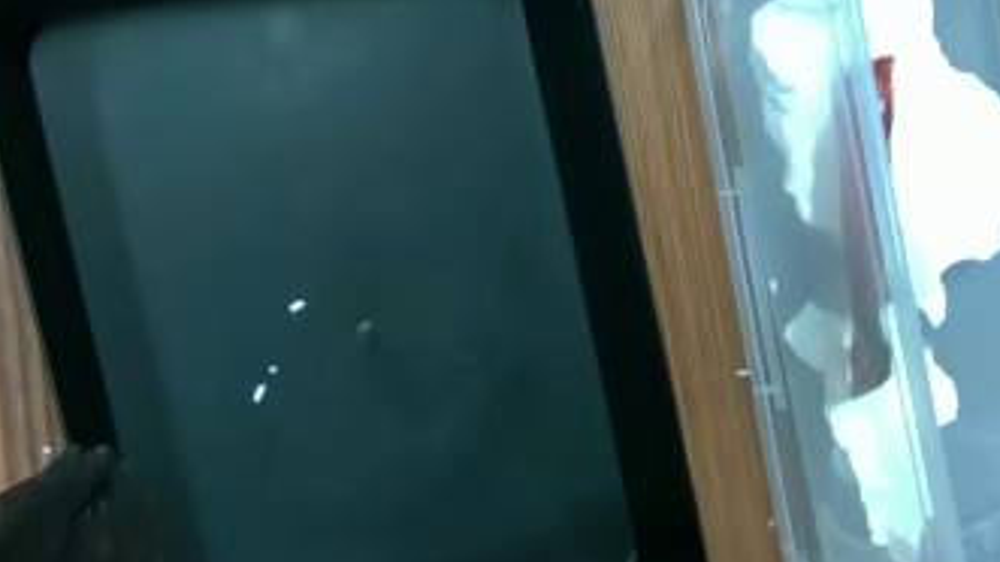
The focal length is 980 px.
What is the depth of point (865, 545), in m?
0.389
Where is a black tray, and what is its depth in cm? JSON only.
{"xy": [297, 107], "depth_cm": 33.9}
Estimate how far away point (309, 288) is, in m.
0.339
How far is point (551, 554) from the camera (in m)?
0.372
